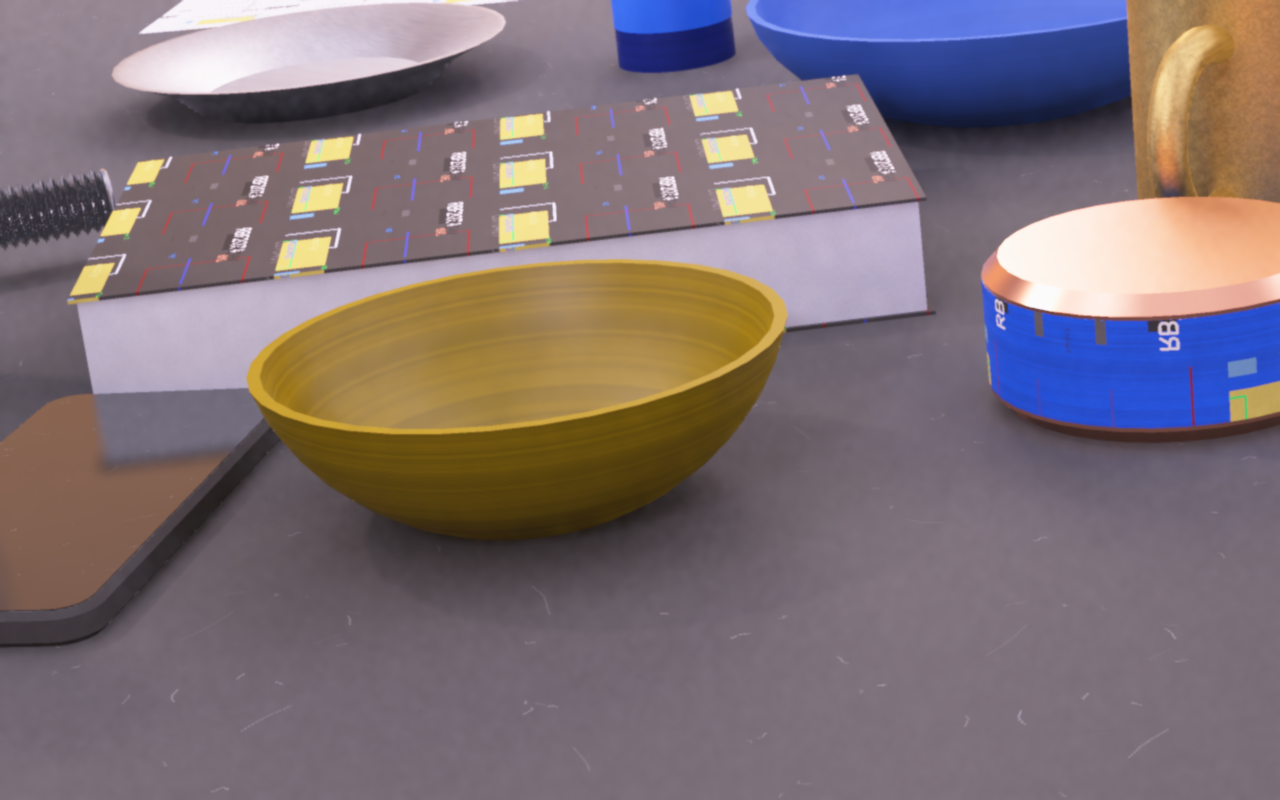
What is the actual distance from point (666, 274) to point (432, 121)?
361mm

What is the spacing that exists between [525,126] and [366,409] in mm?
211

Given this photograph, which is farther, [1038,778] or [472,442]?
[472,442]

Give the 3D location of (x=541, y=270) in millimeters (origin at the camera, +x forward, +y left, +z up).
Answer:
(694, 24, 31)

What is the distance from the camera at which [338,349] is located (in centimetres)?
67.4

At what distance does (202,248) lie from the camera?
769 millimetres

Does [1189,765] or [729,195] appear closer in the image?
[1189,765]

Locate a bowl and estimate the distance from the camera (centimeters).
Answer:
(517, 375), 69.0 centimeters

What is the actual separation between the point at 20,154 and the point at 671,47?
24.3 centimetres

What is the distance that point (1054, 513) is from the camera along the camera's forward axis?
60.6 centimetres

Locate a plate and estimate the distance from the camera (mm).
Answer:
[310, 60], 1135 mm

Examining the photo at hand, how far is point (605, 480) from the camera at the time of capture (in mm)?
599

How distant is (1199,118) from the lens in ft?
2.419

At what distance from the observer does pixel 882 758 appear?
1.660ft

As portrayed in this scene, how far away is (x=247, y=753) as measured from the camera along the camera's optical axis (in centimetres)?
53.8

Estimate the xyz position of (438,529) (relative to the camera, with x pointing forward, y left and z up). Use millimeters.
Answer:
(618, 44, -28)

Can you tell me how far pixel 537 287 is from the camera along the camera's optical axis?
0.694m

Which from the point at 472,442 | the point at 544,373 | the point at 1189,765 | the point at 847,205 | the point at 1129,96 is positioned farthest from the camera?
the point at 1129,96
